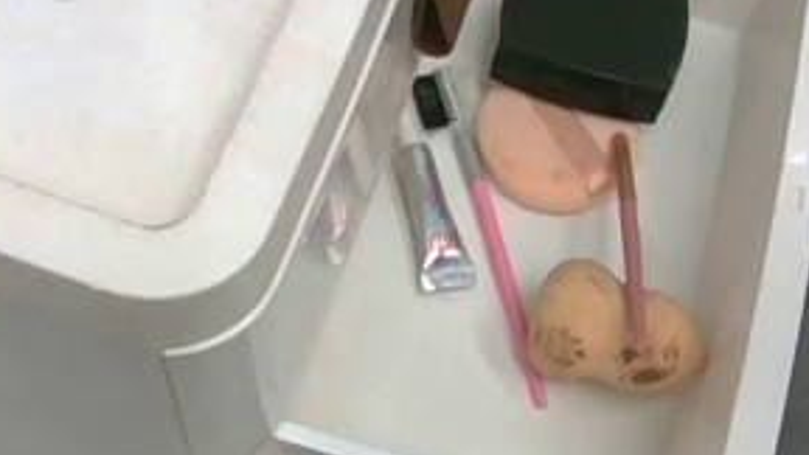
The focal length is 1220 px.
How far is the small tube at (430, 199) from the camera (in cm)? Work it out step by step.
Physical size ≈ 5.5 cm
Edge pixels: (418, 140), (448, 289)
Apparent size = sqrt((448 - 418)^2 + (289 - 140)^2) = 152 px
Depth = focal length * physical size / apparent size = 1220 * 5.5 / 152 = 44.1 cm
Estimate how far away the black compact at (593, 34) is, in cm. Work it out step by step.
Physical size ≈ 6.5 cm
Edge pixels: (502, 9), (680, 59)
Apparent size = sqrt((680 - 502)^2 + (59 - 9)^2) = 185 px
Depth = focal length * physical size / apparent size = 1220 * 6.5 / 185 = 42.9 cm
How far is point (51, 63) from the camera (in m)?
0.261
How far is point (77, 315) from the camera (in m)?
0.238
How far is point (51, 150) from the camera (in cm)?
25.4
